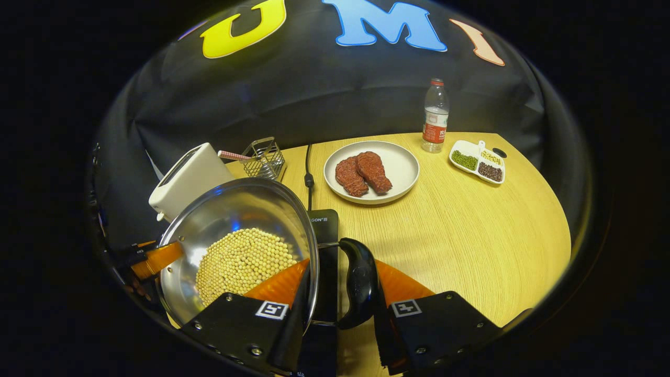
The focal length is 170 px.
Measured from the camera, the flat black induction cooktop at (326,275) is 6.4 inches away.
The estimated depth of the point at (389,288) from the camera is 3.3 inches.
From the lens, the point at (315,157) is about 18.4 inches away.
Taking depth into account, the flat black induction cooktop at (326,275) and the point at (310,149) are 17.2 inches apart.
